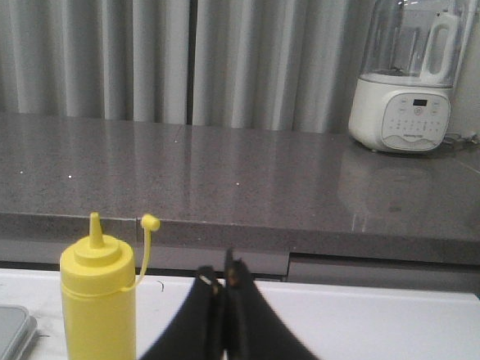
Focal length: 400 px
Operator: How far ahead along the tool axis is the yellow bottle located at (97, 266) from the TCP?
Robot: 19.0 cm
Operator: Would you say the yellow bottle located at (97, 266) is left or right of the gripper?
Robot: left
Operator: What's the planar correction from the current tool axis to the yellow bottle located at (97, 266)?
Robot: 10.2 cm left, 10.9 cm down
